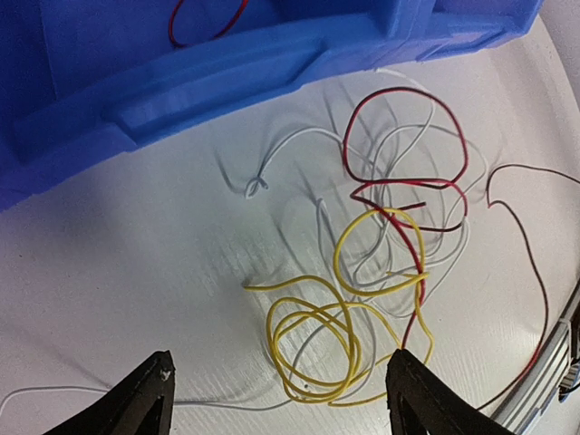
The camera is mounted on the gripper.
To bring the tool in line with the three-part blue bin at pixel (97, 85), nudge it left.
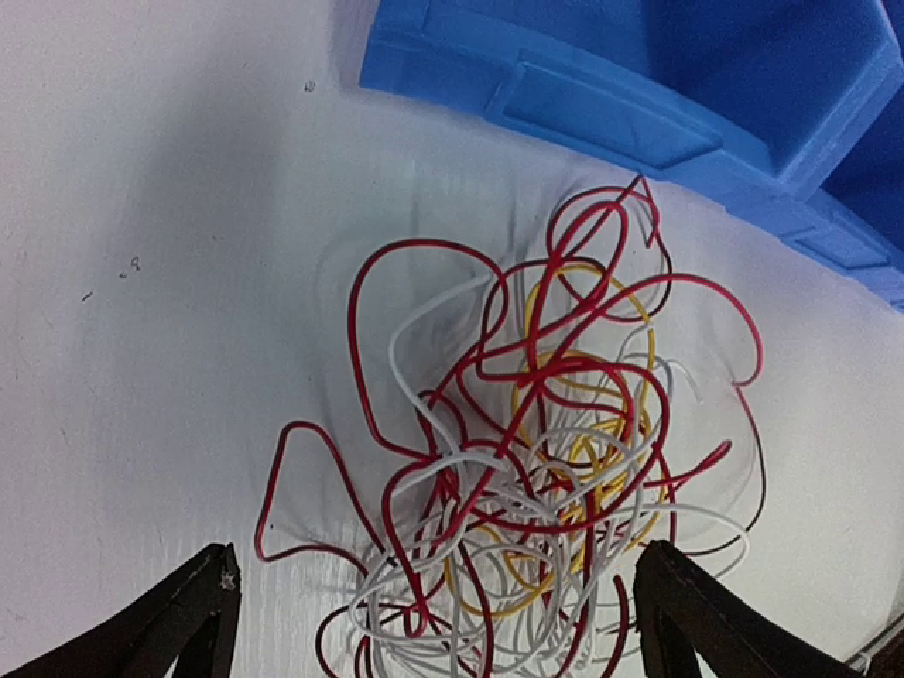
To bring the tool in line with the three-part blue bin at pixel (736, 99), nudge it right.
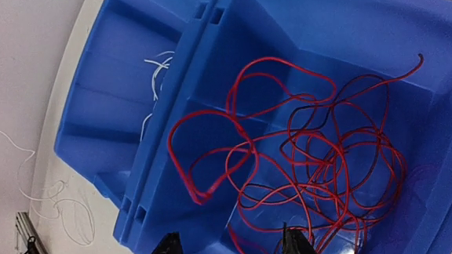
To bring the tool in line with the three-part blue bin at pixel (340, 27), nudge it right.
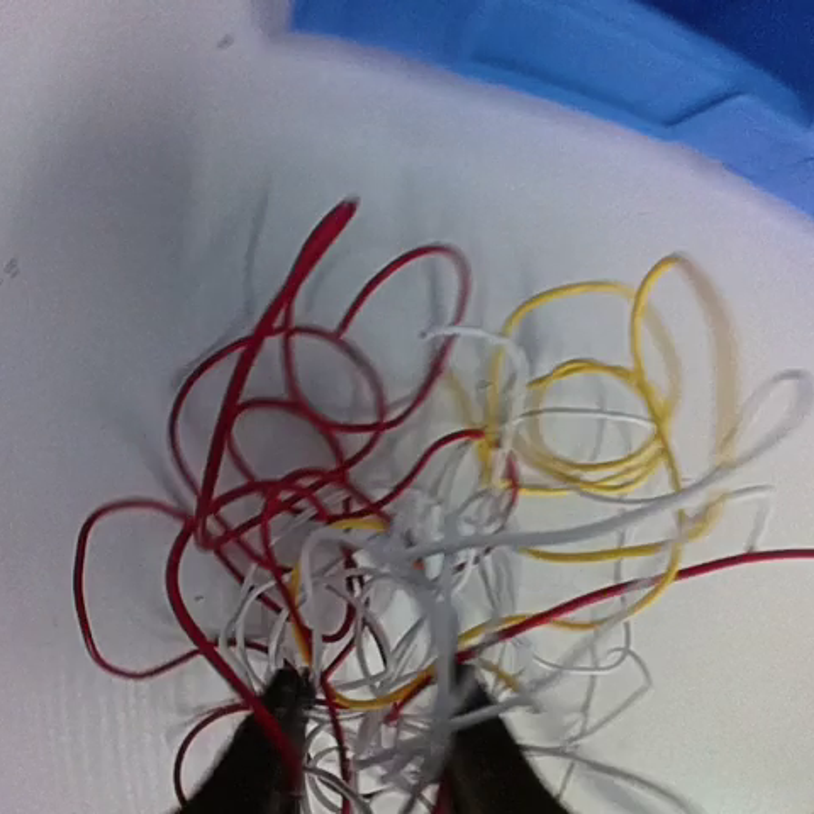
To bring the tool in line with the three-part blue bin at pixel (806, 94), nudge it right.
